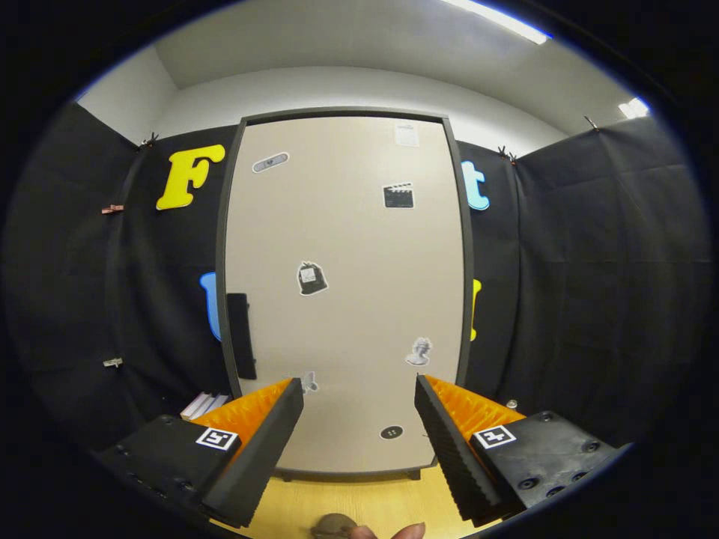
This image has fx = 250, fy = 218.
The spot at pixel <225, 118> — depth?
approximately 890 mm

What is the true 3D distance from the spot at pixel <493, 267> to the spot at pixel <168, 266>?
approximately 1414 mm

Depth check: which is nearer the camera, the spot at pixel <338, 99> or the spot at pixel <165, 308>?
the spot at pixel <165, 308>

